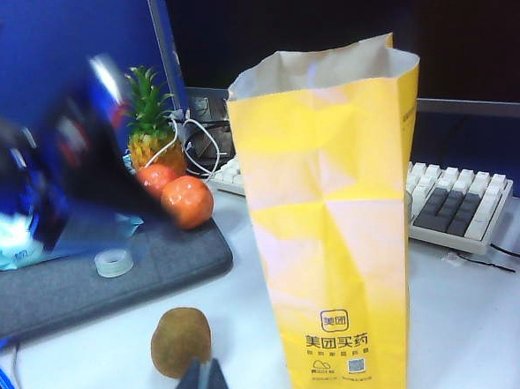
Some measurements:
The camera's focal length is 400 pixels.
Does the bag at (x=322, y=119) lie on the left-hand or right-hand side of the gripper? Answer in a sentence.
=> That's right.
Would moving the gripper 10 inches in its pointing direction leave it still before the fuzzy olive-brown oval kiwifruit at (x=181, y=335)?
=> No.
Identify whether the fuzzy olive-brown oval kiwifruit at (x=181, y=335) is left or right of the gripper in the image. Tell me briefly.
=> My answer: left.
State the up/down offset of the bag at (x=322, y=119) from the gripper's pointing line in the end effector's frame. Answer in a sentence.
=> Offset is 0.3 inches up.
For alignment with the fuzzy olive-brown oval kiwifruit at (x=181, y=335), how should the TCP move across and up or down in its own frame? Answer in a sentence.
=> It's 2.2 inches left and 8.9 inches down in the gripper's frame.
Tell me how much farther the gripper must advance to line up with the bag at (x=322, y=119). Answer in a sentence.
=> I'd say 6.3 inches.
